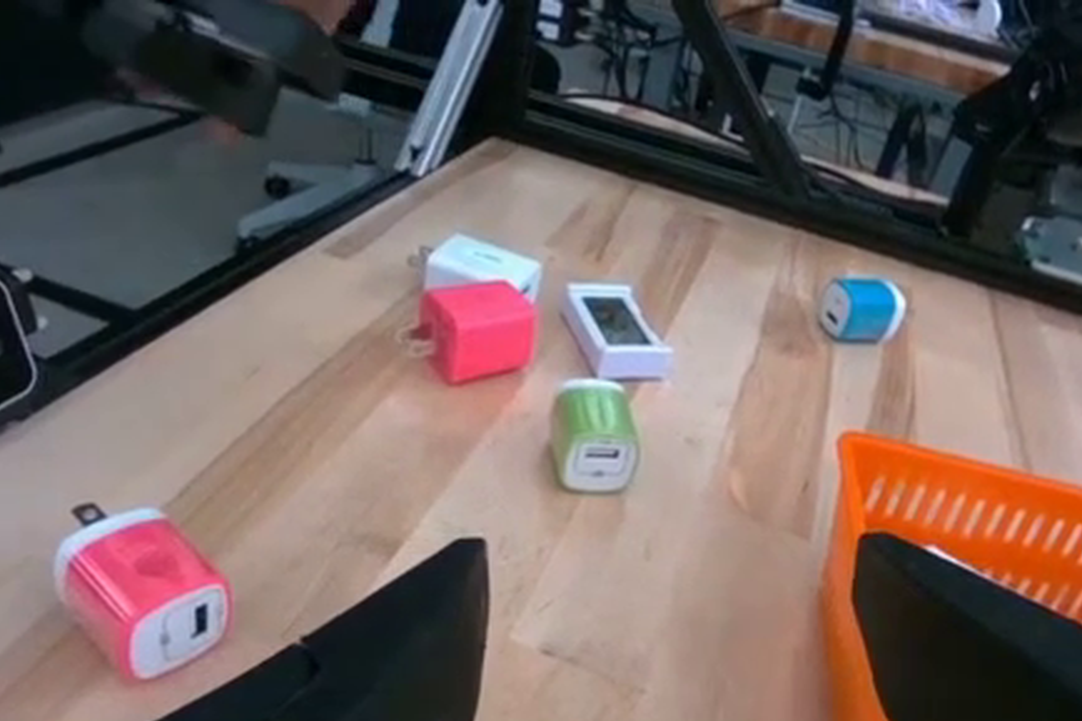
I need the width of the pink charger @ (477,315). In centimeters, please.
Just about 4.5 centimeters.
